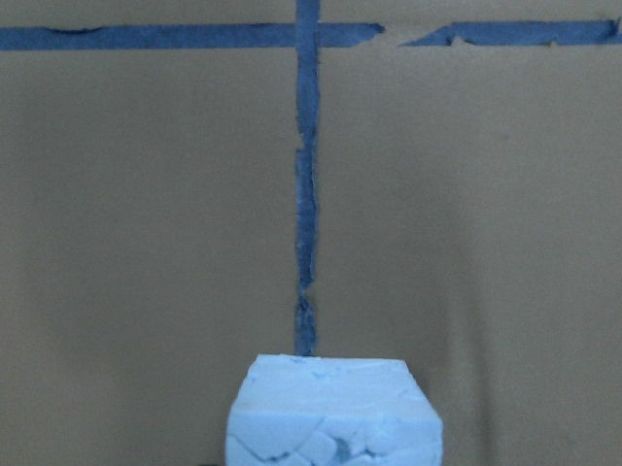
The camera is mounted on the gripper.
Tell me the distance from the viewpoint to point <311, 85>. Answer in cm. 18.9
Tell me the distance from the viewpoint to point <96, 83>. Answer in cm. 19.2
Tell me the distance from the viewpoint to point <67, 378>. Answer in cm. 19.1
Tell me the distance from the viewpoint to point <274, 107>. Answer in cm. 18.9
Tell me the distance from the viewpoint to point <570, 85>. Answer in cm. 18.6
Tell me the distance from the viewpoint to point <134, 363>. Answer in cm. 19.1
